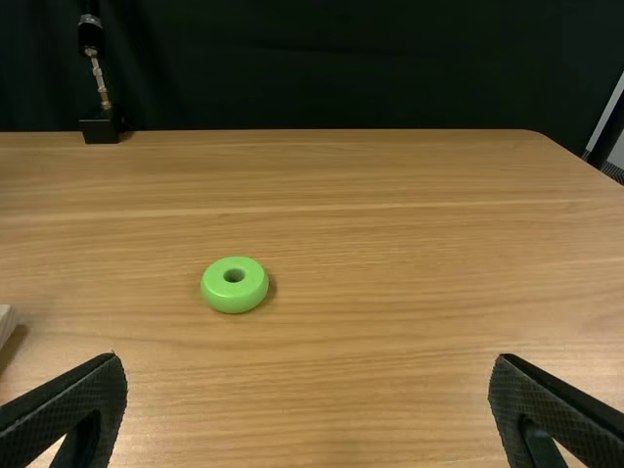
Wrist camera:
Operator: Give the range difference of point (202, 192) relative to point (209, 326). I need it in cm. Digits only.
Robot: 15.4
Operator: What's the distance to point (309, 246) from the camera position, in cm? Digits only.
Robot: 36.6
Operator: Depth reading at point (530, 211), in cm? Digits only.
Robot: 43.2
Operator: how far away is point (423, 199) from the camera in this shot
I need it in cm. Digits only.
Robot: 44.5
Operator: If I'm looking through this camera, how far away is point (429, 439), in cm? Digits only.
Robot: 22.4
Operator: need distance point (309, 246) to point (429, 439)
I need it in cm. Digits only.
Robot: 19.3
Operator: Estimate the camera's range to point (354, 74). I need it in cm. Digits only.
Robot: 67.1
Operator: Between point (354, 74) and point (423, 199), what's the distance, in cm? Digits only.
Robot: 33.4
